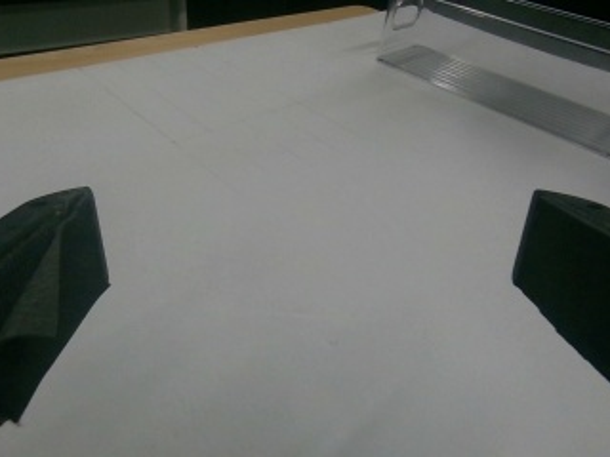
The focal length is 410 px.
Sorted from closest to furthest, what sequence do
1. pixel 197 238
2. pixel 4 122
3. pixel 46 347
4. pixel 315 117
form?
1. pixel 46 347
2. pixel 197 238
3. pixel 4 122
4. pixel 315 117

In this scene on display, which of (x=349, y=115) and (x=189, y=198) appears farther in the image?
(x=349, y=115)

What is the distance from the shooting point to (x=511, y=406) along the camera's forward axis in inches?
6.56

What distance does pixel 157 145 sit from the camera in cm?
27.2

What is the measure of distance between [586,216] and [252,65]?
14.68 inches

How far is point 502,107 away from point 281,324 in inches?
12.80

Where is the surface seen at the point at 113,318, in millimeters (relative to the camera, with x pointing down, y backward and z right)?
(38, -169, -80)

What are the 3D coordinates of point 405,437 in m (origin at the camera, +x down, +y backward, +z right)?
(0.076, -0.151, 0.036)

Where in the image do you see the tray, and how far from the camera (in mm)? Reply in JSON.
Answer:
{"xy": [534, 90], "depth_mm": 370}

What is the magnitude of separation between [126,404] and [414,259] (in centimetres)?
15.2

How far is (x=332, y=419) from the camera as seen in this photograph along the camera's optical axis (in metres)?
0.152

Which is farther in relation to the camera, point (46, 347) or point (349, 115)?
point (349, 115)

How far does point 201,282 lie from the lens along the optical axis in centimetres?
19.1

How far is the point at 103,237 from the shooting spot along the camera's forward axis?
20.3 cm

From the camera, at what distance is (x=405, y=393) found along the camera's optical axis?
0.164 meters

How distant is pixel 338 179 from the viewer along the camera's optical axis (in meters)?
0.270

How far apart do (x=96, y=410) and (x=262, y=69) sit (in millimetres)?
338

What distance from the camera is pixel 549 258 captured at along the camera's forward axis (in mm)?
82
